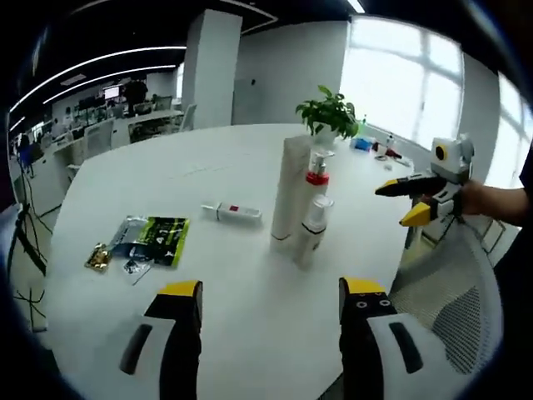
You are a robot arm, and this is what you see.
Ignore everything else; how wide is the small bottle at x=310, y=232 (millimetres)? Around 33 millimetres
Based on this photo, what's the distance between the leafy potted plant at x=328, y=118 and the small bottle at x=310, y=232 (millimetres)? Around 881 millimetres
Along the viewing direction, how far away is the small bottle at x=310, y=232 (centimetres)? Around 22.5 centimetres
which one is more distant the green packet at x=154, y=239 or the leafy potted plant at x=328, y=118 The leafy potted plant
